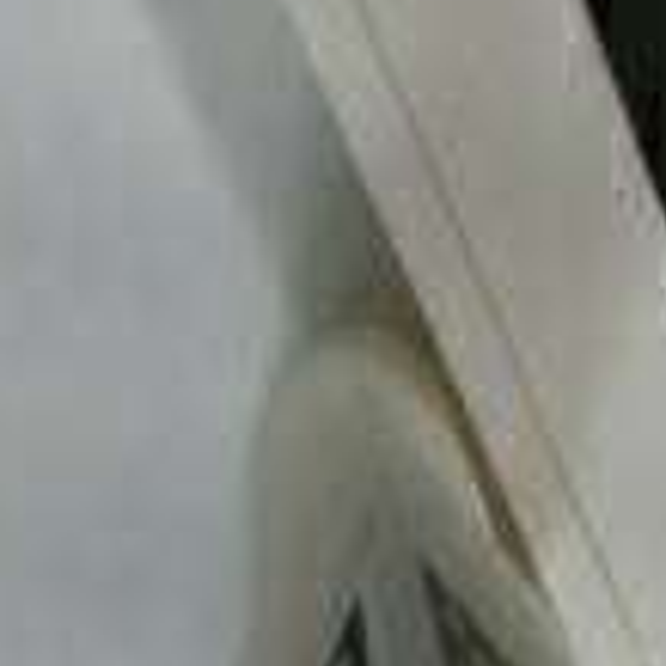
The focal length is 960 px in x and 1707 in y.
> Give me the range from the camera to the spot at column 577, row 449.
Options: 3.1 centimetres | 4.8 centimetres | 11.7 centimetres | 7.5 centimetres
11.7 centimetres
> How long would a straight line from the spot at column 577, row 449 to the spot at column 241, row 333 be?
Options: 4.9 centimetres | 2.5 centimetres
4.9 centimetres
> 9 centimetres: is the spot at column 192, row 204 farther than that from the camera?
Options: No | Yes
Yes
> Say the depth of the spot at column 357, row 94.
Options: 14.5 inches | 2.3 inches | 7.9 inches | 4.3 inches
4.3 inches
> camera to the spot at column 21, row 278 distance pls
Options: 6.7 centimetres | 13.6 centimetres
13.6 centimetres
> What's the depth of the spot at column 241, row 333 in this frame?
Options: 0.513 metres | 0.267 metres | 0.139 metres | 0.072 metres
0.139 metres
